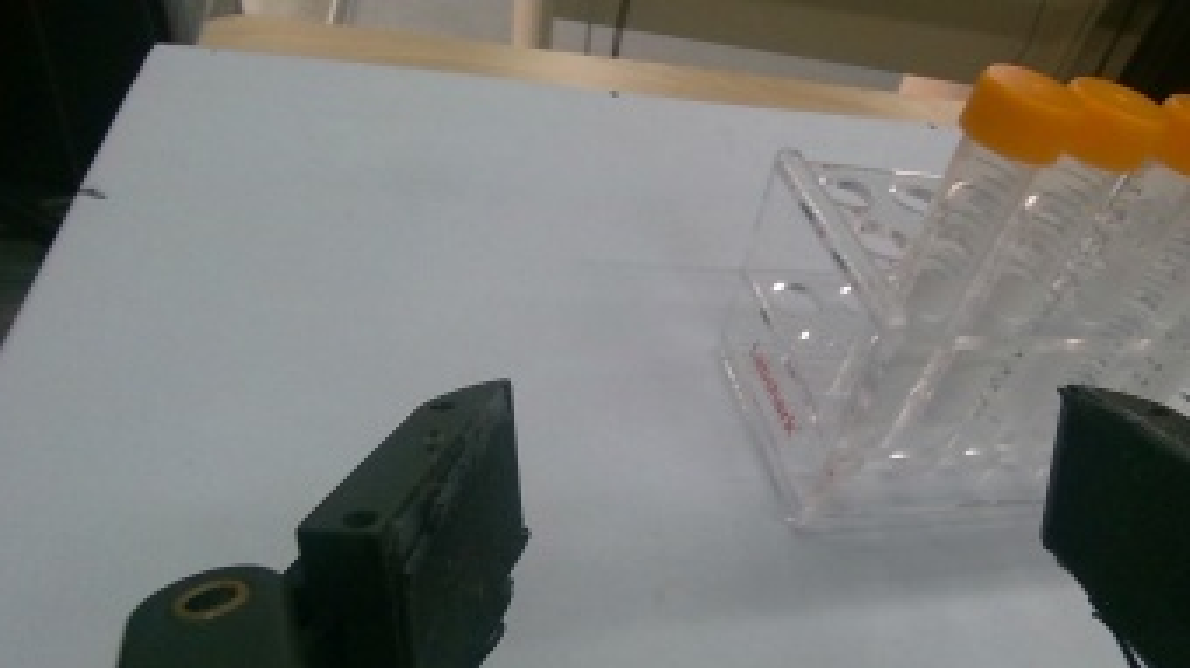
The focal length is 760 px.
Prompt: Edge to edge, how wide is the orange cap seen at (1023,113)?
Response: approximately 1.9 centimeters

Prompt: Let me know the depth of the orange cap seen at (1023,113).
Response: approximately 14.0 centimeters

